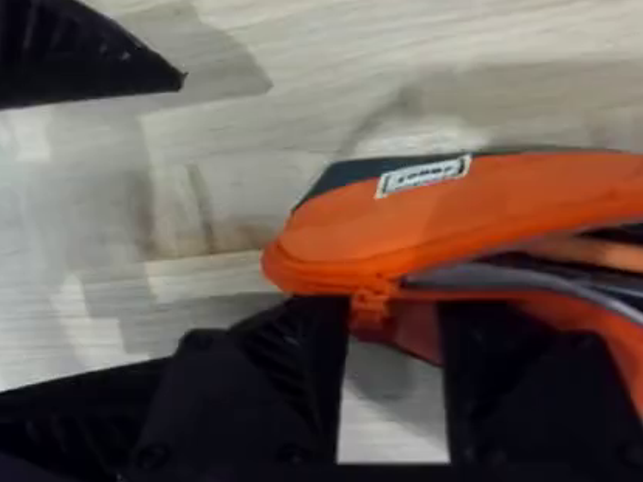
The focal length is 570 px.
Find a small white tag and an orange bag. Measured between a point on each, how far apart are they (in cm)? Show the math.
Small white tag: pixel (416, 175), depth ≈ 21.4 cm
Orange bag: pixel (394, 217), depth ≈ 19.8 cm
Gap in the image plane ≈ 1.9 cm
Depth gap = 21.4 - 19.8 = 1.6 cm
Total distance = √(gap in the image plane² + depth gap²) = √(1.9² + 1.6²) = 2.5 cm
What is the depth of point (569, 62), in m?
0.240
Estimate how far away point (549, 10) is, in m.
0.238
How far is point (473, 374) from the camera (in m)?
0.163
